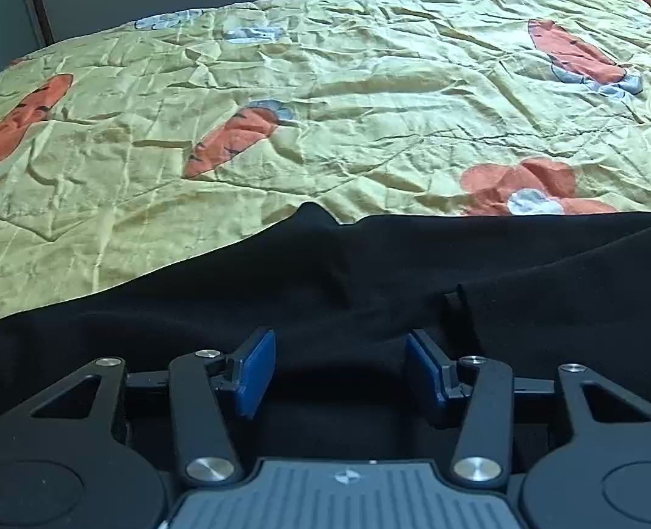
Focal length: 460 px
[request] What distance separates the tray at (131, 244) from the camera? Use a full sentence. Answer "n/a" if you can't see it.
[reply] n/a
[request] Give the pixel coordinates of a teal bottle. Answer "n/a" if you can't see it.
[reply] n/a
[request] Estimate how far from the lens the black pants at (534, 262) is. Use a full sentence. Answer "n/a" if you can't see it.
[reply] Looking through the camera, the black pants at (534, 262) are about 197mm away.
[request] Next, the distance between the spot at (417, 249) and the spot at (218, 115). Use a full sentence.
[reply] Taking depth into account, the spot at (417, 249) and the spot at (218, 115) are 213mm apart.
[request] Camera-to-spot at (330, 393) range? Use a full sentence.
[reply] Seen from the camera, the spot at (330, 393) lies at a depth of 160mm.
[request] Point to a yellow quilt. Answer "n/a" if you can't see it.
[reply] (351, 97)
